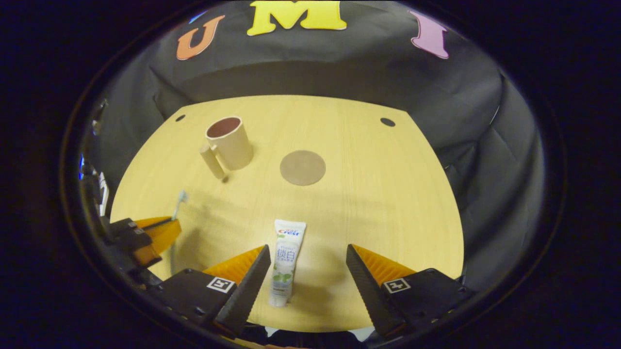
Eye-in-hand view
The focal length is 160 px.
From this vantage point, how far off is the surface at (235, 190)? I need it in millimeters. I'd estimate 275 millimeters.
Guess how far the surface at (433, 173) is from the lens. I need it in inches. Estimated at 12.5 inches.
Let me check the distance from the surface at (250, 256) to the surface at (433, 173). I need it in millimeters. Approximately 440 millimeters.
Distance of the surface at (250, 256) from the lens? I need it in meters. It's 0.112 meters away.
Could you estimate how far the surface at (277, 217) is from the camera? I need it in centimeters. It's about 24.9 centimeters away.
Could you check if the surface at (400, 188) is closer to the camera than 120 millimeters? nope
